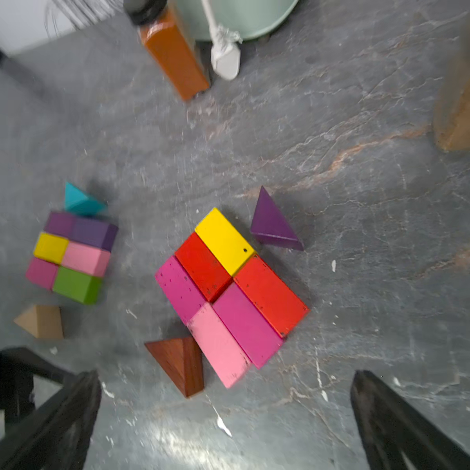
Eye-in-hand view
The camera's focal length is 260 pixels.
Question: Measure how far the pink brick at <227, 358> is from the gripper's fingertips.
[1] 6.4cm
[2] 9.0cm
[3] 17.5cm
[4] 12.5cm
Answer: 4

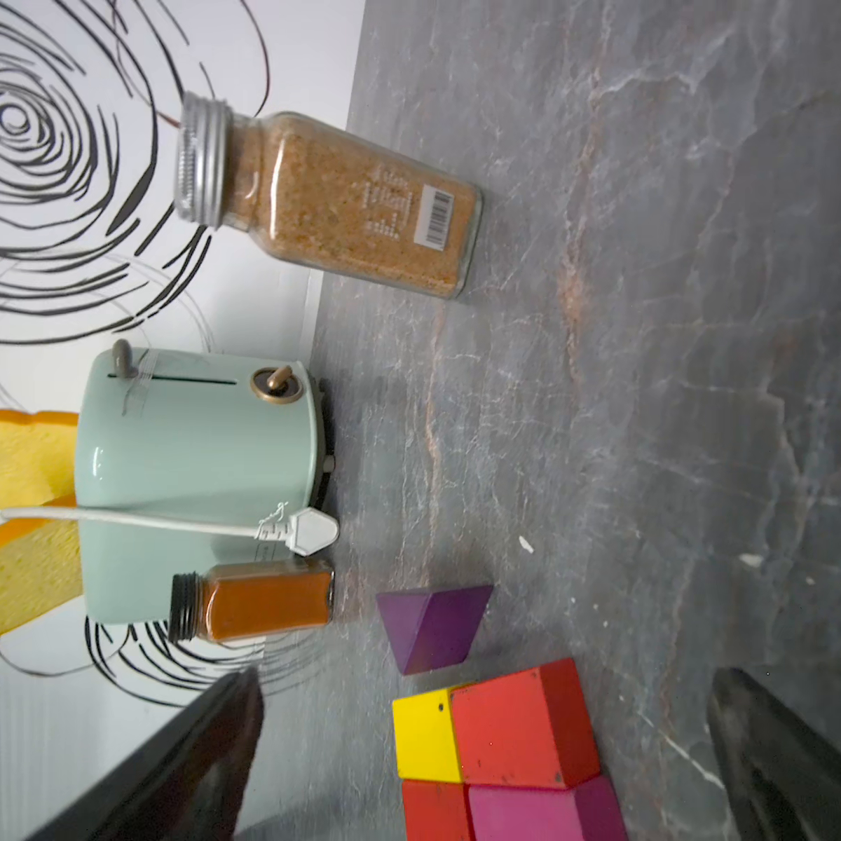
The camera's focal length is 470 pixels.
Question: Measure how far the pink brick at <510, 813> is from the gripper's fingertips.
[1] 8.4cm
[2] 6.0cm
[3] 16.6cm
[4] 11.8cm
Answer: 1

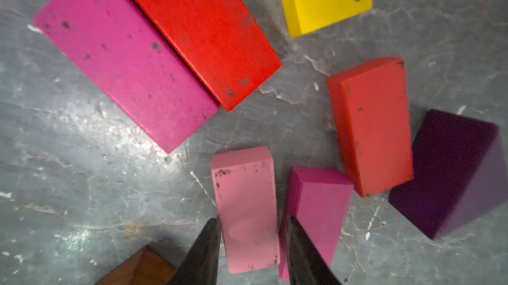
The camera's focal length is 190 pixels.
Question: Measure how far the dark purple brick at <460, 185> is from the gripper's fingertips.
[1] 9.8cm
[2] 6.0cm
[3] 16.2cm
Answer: 1

